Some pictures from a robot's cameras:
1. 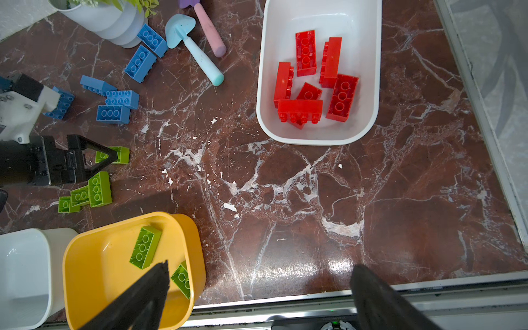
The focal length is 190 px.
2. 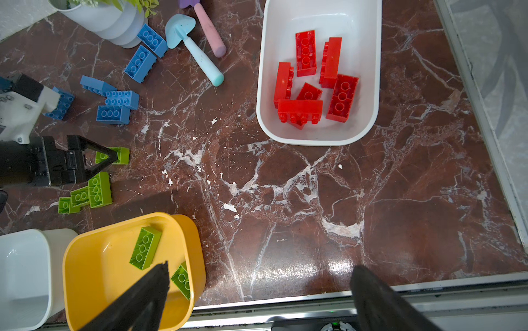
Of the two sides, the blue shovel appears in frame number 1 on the left.
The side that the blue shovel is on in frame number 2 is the left.
